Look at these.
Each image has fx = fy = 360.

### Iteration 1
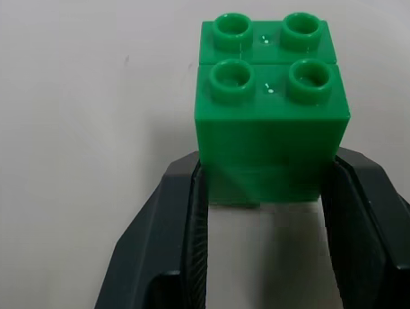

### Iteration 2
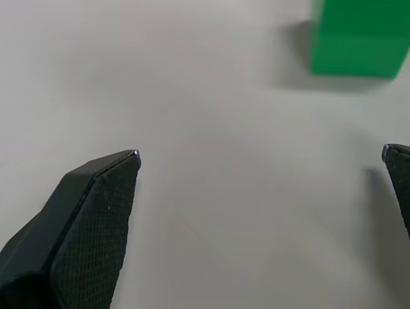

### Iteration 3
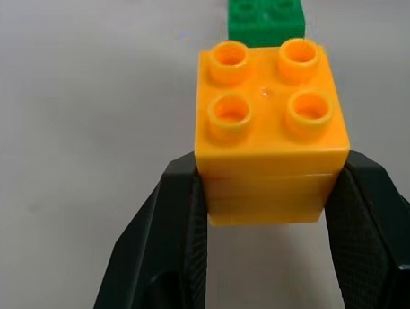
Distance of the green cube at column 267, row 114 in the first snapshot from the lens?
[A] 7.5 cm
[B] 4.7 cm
A
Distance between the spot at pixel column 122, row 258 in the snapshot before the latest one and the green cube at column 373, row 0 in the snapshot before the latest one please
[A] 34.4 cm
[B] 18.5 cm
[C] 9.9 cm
C
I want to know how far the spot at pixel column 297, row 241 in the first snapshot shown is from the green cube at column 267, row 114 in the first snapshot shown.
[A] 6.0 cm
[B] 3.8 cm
B
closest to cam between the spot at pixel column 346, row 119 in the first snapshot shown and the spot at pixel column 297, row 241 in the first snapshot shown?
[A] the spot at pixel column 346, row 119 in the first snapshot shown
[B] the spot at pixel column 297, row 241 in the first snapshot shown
A
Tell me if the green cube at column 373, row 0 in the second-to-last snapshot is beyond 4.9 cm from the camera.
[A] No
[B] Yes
B
